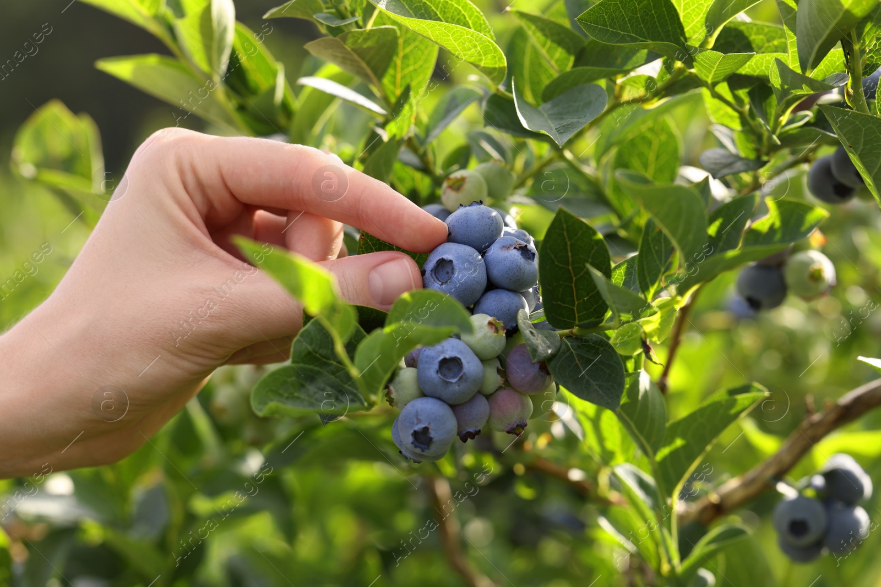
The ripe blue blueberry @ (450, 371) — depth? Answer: 21.1 cm.
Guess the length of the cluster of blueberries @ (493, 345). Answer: 7.5 cm.
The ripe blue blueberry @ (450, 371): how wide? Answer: 1.6 cm.
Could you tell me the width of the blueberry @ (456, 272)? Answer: 1.6 cm.
